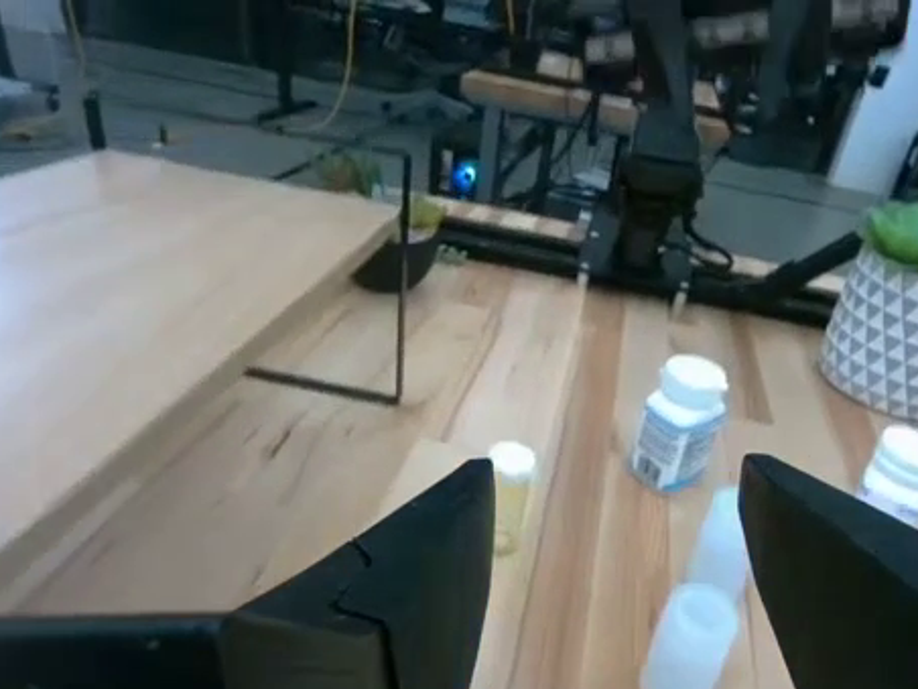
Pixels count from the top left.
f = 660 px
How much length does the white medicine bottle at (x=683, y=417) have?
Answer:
It's about 91mm long.
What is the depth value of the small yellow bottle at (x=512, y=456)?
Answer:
About 354mm.
